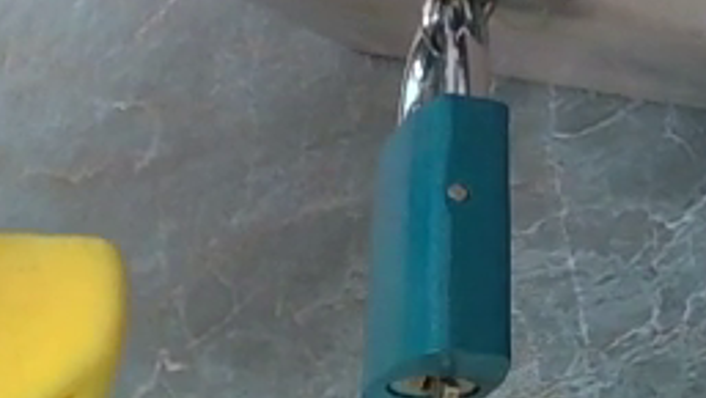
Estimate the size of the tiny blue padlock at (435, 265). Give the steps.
Actual span ≈ 2.5 cm
Edges: (435, 97), (435, 385)
Span in the image = 385 - 97 = 288 px
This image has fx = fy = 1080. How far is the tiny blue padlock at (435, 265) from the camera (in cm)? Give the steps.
Distance = focal length × actual span / span in the image = 1080 × 2.5 / 288 = 9.4 cm
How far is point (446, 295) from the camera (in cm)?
8.9
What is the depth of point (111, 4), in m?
0.361
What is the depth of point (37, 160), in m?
0.359
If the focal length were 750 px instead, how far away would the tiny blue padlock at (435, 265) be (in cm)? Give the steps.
Distance = focal length × actual span / span in the image = 750 × 2.5 / 288 = 6.5 cm
